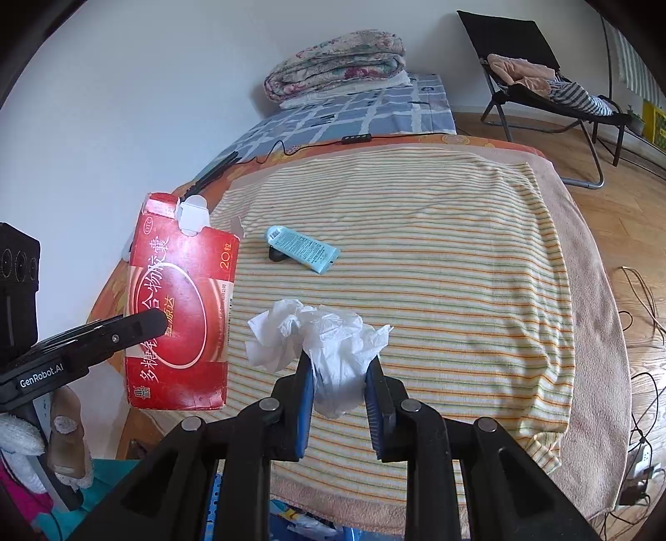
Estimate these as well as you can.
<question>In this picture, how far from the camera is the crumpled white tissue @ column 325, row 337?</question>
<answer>0.104 m, roughly.</answer>
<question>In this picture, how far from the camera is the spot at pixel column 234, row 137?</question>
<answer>1.067 m, roughly.</answer>
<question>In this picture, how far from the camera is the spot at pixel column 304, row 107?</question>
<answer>1.064 m, roughly.</answer>
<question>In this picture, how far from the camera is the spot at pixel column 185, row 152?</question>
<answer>0.836 m, roughly.</answer>
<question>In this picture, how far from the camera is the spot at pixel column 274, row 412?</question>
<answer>0.075 m, roughly.</answer>
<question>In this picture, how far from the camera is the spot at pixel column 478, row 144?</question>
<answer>0.408 m, roughly.</answer>
